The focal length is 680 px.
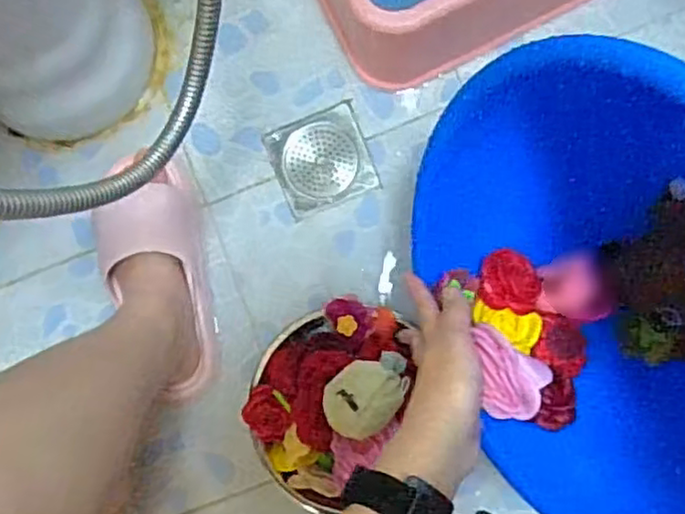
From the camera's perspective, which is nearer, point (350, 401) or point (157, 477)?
point (350, 401)

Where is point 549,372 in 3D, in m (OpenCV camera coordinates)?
(0.154, 0.086, 0.506)

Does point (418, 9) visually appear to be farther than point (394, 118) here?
No

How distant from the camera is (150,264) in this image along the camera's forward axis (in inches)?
25.91

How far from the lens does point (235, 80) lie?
2.533 feet

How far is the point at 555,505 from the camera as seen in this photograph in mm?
447

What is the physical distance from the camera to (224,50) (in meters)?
0.78

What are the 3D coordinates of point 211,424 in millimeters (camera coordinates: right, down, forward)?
(-140, 178, 723)

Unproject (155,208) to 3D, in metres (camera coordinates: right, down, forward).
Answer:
(-0.191, -0.049, 0.697)

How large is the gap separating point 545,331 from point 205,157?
0.41 meters

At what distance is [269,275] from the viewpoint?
73.1 centimetres

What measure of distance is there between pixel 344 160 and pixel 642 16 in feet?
1.10

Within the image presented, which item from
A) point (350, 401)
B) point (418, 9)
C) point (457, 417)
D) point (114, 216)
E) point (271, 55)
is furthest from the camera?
point (271, 55)

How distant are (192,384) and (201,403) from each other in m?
0.03

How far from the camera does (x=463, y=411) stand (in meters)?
0.40

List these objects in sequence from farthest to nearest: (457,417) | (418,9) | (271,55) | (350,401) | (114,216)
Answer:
1. (271,55)
2. (114,216)
3. (418,9)
4. (350,401)
5. (457,417)

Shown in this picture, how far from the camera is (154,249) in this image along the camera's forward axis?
2.296 ft

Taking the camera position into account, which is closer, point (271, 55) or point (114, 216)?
point (114, 216)

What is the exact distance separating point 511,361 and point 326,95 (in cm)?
37.9

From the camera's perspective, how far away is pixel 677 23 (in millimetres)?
697

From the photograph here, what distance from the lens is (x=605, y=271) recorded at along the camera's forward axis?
0.56m

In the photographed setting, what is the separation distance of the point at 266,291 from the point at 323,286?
6.1cm

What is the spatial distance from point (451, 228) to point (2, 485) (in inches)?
13.27
